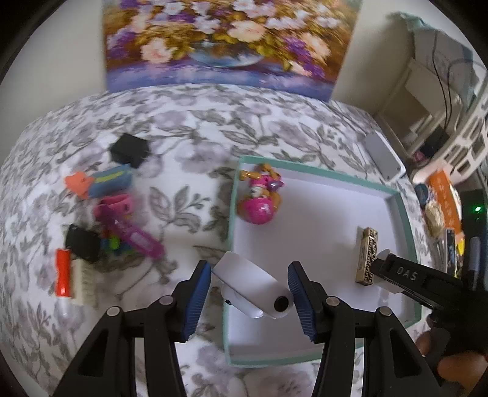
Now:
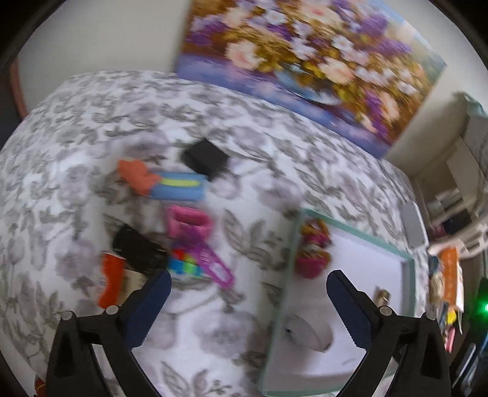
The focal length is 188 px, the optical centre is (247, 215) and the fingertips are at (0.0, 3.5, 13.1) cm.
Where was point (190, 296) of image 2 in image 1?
[129, 274]
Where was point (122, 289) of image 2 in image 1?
[70, 278]
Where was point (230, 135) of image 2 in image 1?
[152, 123]
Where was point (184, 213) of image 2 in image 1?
[109, 200]
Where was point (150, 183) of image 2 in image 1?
[87, 185]
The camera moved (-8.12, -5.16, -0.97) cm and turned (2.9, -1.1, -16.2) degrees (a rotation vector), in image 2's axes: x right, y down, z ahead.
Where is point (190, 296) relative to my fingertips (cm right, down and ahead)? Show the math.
Same point in image 1: (129, 274)
Lens distortion: too large to triangulate
Depth ≈ 18.1 cm
Right of the camera ≈ -6.1 cm
Down from the camera ≈ 8.7 cm
Offset = (right, down, depth) - fingertips = (-6.1, 8.7, 18.1) - (0.0, 3.5, 13.1) = (-6.1, 5.2, 5.0) cm
Is that point where the fingertips would close? no
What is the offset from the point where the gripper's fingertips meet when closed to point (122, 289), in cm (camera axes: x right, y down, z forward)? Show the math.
Same point in image 1: (70, 278)
Lens distortion: too large to triangulate
Depth ≈ 13.7 cm
Right of the camera ≈ -11.7 cm
Down from the camera ≈ 6.9 cm
Offset = (right, down, depth) - fingertips = (-11.7, 6.9, 13.7) - (0.0, 3.5, 13.1) = (-11.7, 3.4, 0.6) cm
Is that point where the fingertips would close? no
